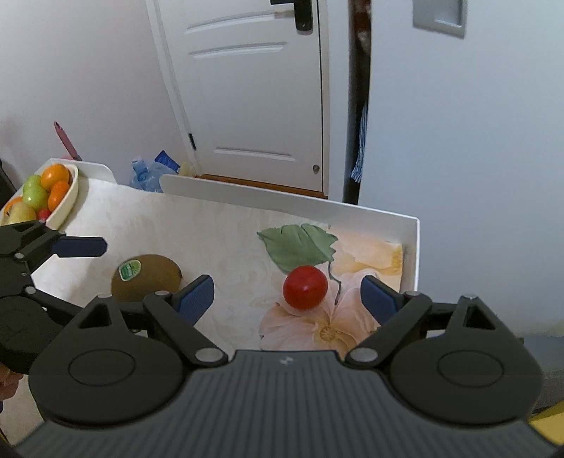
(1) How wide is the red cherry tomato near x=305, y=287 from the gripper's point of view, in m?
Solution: I'd put it at 0.032 m.
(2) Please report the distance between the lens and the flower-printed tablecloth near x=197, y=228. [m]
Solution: It's 0.256 m away.
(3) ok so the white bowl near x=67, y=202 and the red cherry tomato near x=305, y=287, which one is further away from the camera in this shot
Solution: Farther: the white bowl
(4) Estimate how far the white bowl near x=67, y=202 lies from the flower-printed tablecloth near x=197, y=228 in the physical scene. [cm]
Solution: Estimated: 22.7 cm.
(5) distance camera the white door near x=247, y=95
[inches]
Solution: About 43.6 in.
